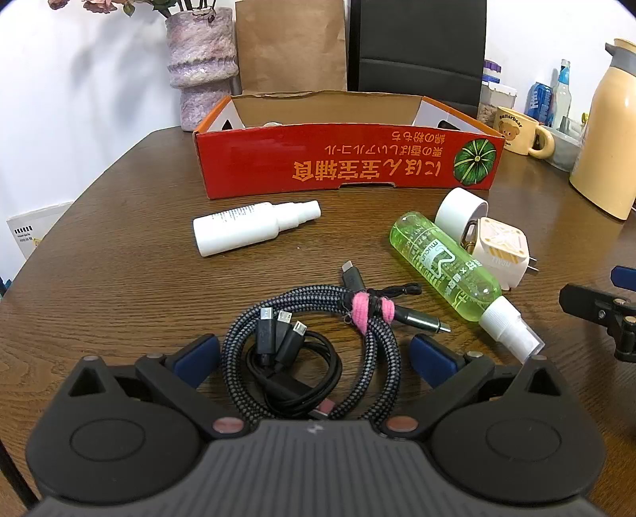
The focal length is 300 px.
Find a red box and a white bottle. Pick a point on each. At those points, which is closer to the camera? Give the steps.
Red box: pixel (338, 159), depth ≈ 26.7 cm
White bottle: pixel (254, 227), depth ≈ 21.0 cm
Compare the depths: 21.0 < 26.7
Closer: white bottle
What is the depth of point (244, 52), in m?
0.450
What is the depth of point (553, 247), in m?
0.231
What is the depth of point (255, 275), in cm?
20.1
